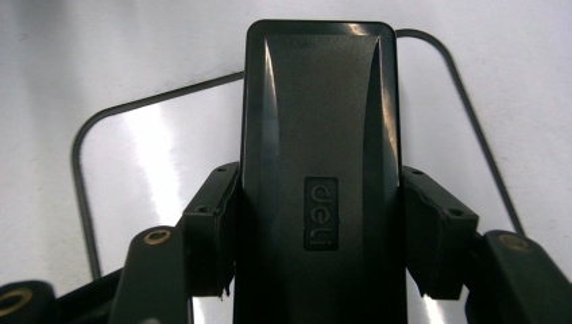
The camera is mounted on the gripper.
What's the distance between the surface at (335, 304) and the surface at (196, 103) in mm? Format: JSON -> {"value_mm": 92}
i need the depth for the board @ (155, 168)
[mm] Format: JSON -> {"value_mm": 117}
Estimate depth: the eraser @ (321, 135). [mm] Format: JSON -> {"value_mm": 80}
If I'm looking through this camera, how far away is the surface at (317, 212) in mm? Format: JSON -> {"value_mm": 76}
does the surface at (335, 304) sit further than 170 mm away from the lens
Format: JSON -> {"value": false}
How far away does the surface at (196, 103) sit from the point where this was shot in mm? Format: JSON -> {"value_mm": 122}
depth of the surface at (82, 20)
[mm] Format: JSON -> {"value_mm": 131}
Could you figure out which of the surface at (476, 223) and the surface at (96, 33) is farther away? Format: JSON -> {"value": "surface at (96, 33)"}
